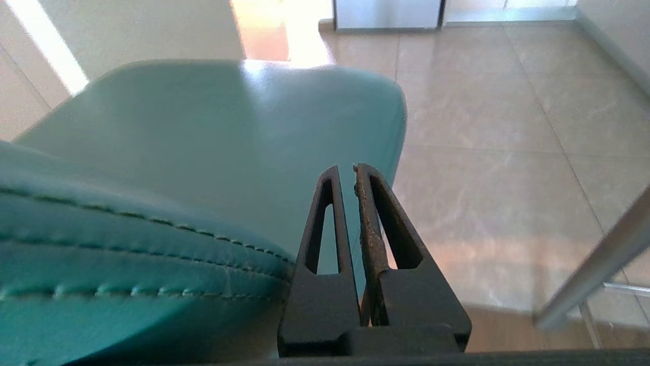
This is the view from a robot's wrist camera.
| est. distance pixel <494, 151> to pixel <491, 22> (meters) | 1.25 |
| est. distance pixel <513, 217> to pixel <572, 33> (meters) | 1.50 |
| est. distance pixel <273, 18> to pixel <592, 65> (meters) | 2.05 |
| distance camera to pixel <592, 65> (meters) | 1.56 |
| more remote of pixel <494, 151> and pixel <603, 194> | pixel <494, 151> |
